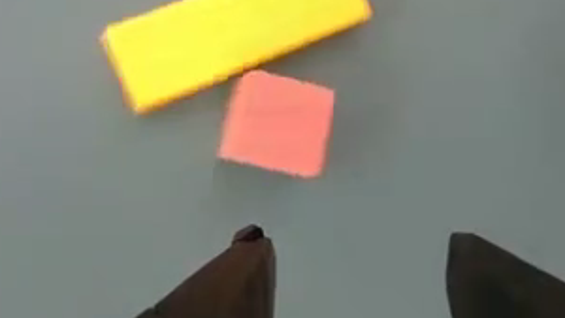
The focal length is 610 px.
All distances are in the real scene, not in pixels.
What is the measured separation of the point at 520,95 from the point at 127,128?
16.1 cm

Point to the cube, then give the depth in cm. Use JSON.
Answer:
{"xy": [277, 121], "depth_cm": 20.1}

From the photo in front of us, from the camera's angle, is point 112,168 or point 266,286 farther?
point 112,168

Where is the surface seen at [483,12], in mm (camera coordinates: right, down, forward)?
(84, -61, 249)

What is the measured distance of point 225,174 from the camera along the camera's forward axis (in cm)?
22.2

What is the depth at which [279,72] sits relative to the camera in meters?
0.226

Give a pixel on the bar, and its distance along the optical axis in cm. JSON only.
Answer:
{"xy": [238, 29], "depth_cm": 20.6}

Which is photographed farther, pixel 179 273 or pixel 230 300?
pixel 179 273

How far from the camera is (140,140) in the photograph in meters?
0.215

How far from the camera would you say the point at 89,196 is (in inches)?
8.29

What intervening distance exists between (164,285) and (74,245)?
0.034m

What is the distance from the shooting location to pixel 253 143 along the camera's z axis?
7.82 inches

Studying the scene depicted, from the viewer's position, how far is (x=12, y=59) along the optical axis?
8.01 inches

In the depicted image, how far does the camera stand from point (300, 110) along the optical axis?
0.202 meters

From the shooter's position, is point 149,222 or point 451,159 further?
point 451,159

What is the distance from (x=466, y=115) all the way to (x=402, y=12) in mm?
50

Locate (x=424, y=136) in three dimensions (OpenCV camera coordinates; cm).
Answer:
(5.7, -0.9, 24.3)

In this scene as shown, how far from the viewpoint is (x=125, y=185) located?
214 millimetres

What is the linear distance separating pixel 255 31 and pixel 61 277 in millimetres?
106
